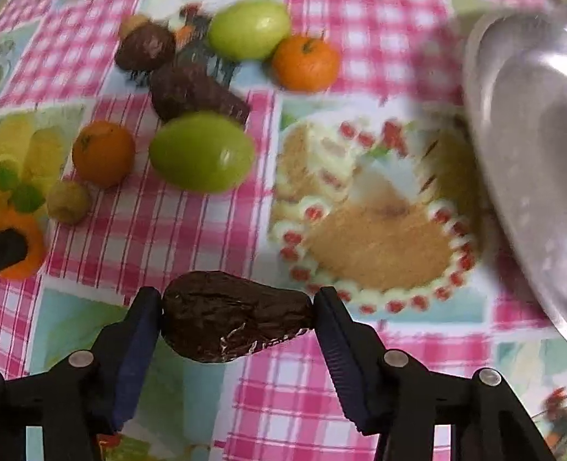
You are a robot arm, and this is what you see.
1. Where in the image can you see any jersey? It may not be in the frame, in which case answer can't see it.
can't see it
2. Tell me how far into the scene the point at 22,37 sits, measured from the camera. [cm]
22.6 cm
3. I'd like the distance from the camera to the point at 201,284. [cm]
11.6 cm
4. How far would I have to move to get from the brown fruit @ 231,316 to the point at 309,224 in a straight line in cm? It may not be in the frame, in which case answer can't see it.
6.7 cm
